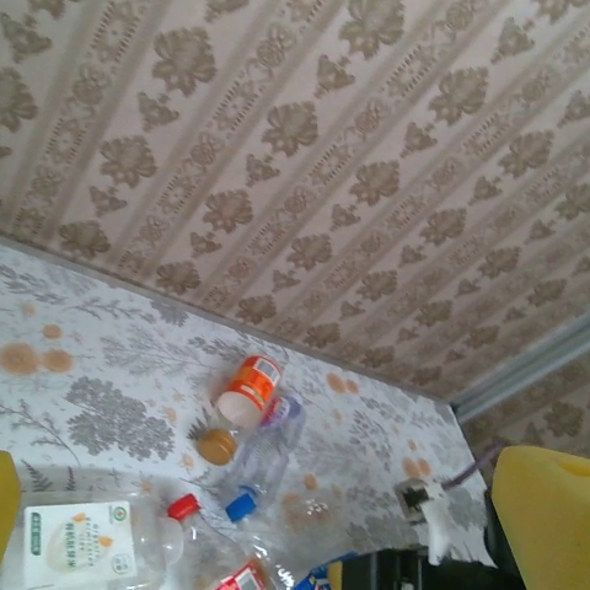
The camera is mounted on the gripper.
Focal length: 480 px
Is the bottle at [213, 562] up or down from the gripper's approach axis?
Down.
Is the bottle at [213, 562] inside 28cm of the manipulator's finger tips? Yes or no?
No.
